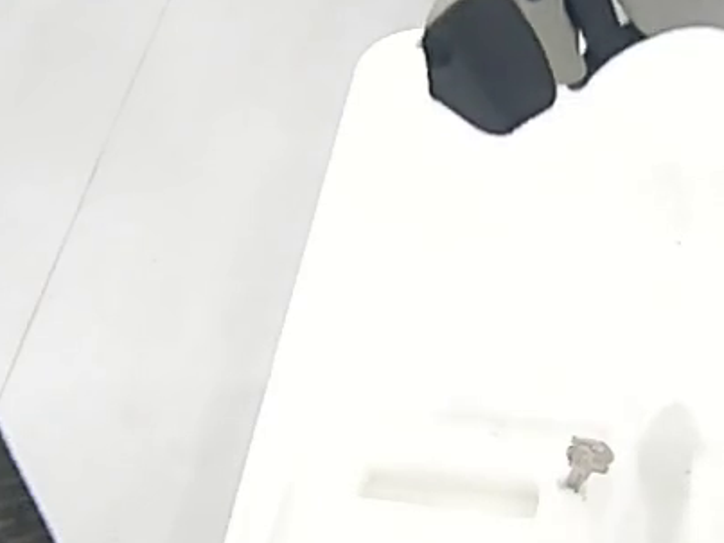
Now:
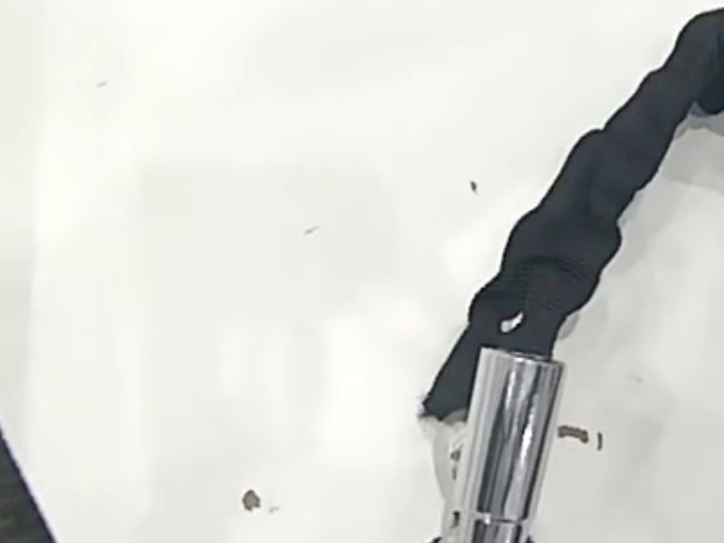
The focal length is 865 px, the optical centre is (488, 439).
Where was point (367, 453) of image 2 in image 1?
out of view
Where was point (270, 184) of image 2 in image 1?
out of view
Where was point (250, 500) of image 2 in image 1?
out of view
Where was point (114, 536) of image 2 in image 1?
out of view
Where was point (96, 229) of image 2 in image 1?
out of view
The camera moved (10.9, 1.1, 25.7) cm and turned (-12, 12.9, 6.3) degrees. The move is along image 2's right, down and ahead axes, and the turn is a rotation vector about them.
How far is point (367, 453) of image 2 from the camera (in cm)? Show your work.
Match in image 1: out of view, so can't triangulate
Estimated depth ≈ 21.3 cm
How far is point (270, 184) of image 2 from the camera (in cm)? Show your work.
Match in image 1: out of view, so can't triangulate
Estimated depth ≈ 23.7 cm
